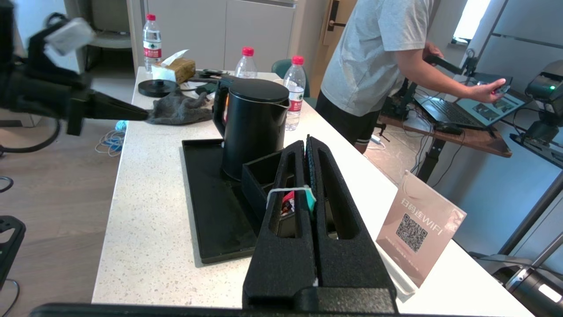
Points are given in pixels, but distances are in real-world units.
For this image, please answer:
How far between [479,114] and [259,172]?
1176mm

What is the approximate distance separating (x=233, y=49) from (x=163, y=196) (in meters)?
1.864

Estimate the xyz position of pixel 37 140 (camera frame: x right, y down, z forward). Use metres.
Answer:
(-1.848, -0.140, 2.111)

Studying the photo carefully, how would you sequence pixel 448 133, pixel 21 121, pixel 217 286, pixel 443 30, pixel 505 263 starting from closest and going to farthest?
1. pixel 217 286
2. pixel 448 133
3. pixel 505 263
4. pixel 21 121
5. pixel 443 30

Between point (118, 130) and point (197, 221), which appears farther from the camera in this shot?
point (118, 130)

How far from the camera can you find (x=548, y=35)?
1248 mm

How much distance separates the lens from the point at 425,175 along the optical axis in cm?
143.8

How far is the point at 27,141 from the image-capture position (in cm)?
209.8

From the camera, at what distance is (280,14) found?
7.017ft

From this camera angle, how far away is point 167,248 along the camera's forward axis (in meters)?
0.438

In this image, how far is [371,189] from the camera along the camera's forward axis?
642mm

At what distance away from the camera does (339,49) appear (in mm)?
1236

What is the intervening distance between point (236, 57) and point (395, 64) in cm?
138.7

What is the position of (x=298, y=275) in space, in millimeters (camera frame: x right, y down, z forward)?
(4, 29, 70)

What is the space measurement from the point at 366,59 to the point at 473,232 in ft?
3.718

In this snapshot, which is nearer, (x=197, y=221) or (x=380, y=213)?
(x=197, y=221)

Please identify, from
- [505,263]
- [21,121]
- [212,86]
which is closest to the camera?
[212,86]

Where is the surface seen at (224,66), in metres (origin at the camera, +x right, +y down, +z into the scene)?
(-0.456, -0.723, 2.206)

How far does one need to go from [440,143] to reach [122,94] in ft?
9.768

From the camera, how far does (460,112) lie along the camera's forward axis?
1.329m

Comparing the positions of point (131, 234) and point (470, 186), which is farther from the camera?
point (470, 186)

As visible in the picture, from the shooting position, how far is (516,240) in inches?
53.18

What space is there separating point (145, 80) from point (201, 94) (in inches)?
11.74
